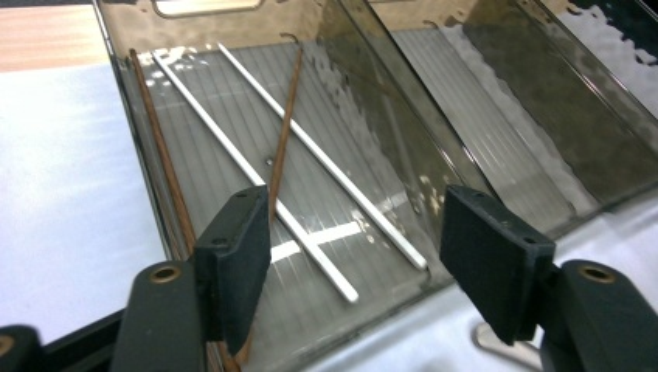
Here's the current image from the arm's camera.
The point at (x=621, y=61) lies at roughly 39 cm from the camera.
Between the point at (x=286, y=79) and the point at (x=430, y=138), the greater distance from the camera belongs to the point at (x=286, y=79).
The point at (x=61, y=256) sits 19 cm from the camera.
The point at (x=263, y=98) appears at a camera distance of 28 cm.
Taking depth into account, the point at (x=613, y=120) and the point at (x=263, y=98) are 28 cm apart.
The estimated depth of the point at (x=275, y=113) from the camera is 27 cm.
